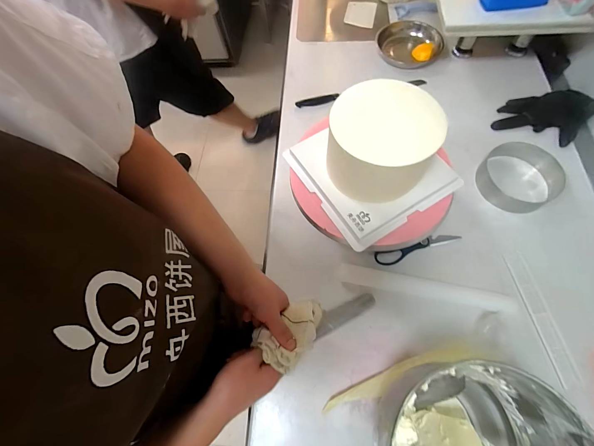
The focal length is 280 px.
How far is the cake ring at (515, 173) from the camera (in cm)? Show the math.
Edges: (475, 178), (566, 178)
Actual span ≈ 20.5 cm
Apparent span = 566 − 475 = 91 px
Depth = focal length × actual span ÷ apparent span = 280 × 20.5 ÷ 91 = 63.1 cm
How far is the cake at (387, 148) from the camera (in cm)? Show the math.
Edges: (383, 78), (383, 202)
Actual span ≈ 19.9 cm
Apparent span = 202 − 78 = 124 px
Depth = focal length × actual span ÷ apparent span = 280 × 19.9 ÷ 124 = 44.9 cm
